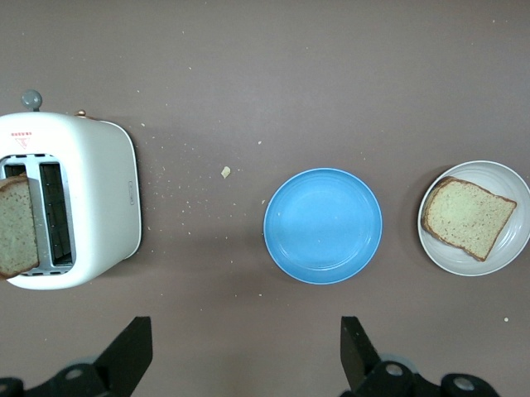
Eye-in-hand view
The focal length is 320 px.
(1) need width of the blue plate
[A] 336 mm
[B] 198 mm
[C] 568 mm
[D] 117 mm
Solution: B
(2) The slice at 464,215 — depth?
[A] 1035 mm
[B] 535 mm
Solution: B
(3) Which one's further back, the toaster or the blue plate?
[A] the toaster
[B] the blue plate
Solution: B
